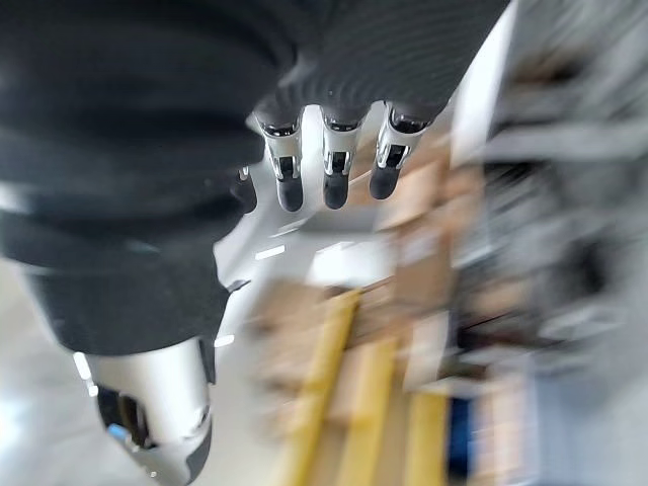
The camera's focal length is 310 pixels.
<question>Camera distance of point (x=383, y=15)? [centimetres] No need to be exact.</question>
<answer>6 cm</answer>
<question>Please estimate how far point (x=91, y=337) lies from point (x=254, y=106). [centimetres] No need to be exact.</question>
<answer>7 cm</answer>
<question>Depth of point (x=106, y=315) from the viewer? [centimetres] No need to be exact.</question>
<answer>8 cm</answer>
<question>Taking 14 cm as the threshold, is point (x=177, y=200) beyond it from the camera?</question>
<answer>no</answer>
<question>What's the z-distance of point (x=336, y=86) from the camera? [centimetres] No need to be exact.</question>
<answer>7 cm</answer>
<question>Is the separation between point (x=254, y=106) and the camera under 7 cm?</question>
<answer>yes</answer>
